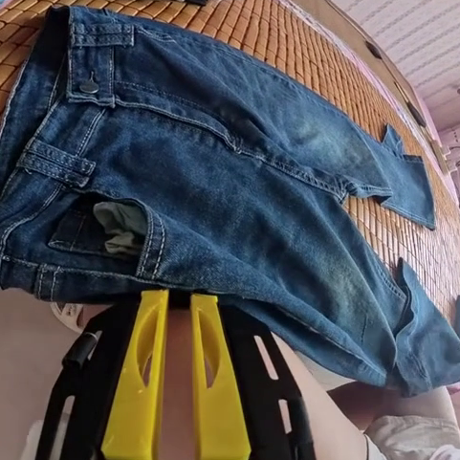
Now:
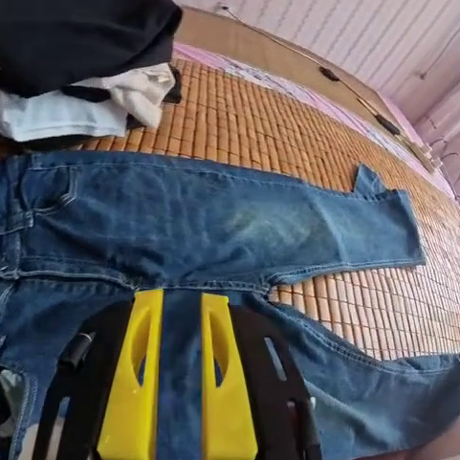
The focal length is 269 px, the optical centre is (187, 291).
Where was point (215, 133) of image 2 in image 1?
[266, 37]
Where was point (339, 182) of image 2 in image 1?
[368, 128]
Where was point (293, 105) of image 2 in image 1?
[337, 54]
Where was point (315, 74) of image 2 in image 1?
[360, 44]
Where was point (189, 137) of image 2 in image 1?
[242, 29]
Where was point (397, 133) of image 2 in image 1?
[422, 125]
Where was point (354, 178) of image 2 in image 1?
[382, 133]
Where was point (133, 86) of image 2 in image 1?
out of view
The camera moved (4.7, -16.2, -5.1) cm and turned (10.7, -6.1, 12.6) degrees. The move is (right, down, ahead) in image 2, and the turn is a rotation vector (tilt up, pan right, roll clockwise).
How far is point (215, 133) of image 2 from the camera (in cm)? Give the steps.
Match in image 1: (266, 37)
Lens distortion: too large to triangulate
Depth by eye: about 62.5 cm
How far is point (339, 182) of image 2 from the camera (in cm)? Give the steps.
Match in image 1: (368, 128)
Lens distortion: too large to triangulate
Depth by eye: about 71.3 cm
